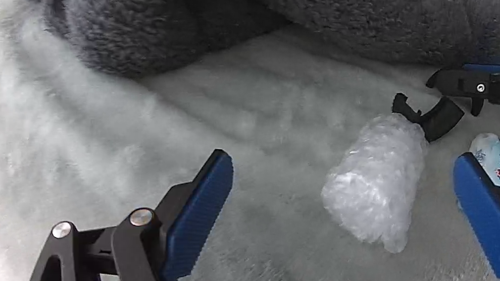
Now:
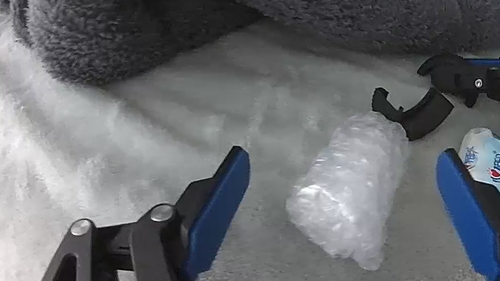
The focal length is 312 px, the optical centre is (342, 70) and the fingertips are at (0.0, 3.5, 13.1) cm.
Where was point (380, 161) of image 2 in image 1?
[405, 154]
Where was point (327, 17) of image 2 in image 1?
[354, 27]
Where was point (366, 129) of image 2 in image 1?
[391, 127]
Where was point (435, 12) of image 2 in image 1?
[448, 27]
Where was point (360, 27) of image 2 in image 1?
[382, 38]
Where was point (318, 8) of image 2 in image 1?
[348, 19]
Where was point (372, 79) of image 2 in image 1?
[390, 86]
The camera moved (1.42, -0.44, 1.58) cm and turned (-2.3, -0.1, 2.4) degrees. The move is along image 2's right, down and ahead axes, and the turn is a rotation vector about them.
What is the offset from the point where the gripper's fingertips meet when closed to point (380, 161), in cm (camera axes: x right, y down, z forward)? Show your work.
In image 1: (405, 154)
Lens distortion: small
Without the rotation = (405, 154) rotated by (2.3, 0.1, -2.4) degrees = (408, 138)
Disparity in x = 408 - 380 = 28 px
Pixels from centre = 408 - 342 = 66 px
Depth = (focal length * move right - pixels from centre * move ahead) / disparity = (312 * 1.42 - 66 * 1.58) / 28 = (443.04 - 104.28) / 28 = 338.76 / 28 = 12.1 cm
Right of the camera = (x - centre x) * depth / focal length = (380 - 342) * 12.1 / 312 = 1.5 cm
Down from the camera = (y - centre y) * depth / focal length = (161 - 70) * 12.1 / 312 = 3.5 cm
From the fingertips = (right, down, depth) - fingertips = (1.5, 3.5, 12.1) - (0.0, 3.5, 13.1) = (1.5, 0.0, -1.0) cm
Is that point where the fingertips would close? yes
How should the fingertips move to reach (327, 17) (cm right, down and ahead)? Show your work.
In image 1: (354, 27)
Lens distortion: small
Without the rotation = (354, 27) rotated by (2.3, 0.1, -2.4) degrees = (353, 14)
Disparity in x = 353 - 327 = 26 px
Pixels from centre = 353 - 342 = 11 px
Depth = (focal length * move right - pixels from centre * move ahead) / disparity = (312 * 1.42 - 11 * 1.58) / 26 = (443.04 - 17.38) / 26 = 425.66 / 26 = 16.4 cm
Right of the camera = (x - centre x) * depth / focal length = (327 - 342) * 16.4 / 312 = -0.8 cm
Down from the camera = (y - centre y) * depth / focal length = (17 - 70) * 16.4 / 312 = -2.8 cm
From the fingertips = (right, down, depth) - fingertips = (-0.8, -2.8, 16.4) - (0.0, 3.5, 13.1) = (-0.8, -6.3, 3.3) cm
Is that point where the fingertips would close? no
